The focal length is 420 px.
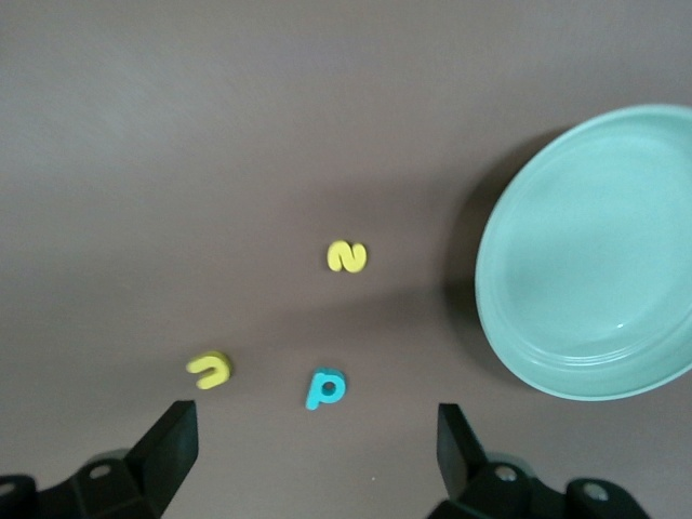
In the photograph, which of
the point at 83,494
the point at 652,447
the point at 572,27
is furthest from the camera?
the point at 652,447

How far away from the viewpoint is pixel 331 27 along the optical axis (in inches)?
9.66

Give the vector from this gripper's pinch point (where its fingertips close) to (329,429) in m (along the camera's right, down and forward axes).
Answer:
(-0.004, 0.069, 0.155)

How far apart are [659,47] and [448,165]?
0.15 metres

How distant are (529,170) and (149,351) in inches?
11.01

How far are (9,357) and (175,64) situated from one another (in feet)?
0.76

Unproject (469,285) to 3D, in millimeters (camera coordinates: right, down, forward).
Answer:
(85, 17, 294)

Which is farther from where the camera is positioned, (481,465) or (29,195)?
(29,195)

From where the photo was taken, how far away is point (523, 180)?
0.850ft

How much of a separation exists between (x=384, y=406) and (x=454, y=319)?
85mm

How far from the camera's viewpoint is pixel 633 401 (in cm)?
33.1

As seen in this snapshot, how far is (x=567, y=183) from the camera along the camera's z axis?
274mm

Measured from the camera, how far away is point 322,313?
11.53 inches

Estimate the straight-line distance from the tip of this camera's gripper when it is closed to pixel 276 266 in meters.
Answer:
0.14

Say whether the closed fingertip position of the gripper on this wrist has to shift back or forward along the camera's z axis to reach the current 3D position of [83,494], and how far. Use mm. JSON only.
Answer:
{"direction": "back", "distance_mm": 66}

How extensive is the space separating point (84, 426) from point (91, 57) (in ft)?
0.83

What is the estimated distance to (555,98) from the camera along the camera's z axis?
10.41 inches

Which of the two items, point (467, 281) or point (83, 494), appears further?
point (467, 281)

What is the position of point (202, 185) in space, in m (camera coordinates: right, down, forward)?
(-0.092, -0.048, 0.264)

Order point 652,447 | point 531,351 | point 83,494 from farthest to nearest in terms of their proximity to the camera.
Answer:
point 652,447 → point 531,351 → point 83,494

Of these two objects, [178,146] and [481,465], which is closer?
[481,465]

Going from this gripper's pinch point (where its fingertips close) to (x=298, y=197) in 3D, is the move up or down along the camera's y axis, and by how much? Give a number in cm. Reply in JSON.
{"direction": "up", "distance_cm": 10.1}

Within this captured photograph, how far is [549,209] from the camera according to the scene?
0.28 meters

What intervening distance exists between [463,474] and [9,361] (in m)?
0.32

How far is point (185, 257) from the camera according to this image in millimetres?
276

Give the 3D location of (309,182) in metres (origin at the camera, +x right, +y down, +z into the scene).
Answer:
(-0.025, -0.051, 0.268)

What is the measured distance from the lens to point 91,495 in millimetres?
98
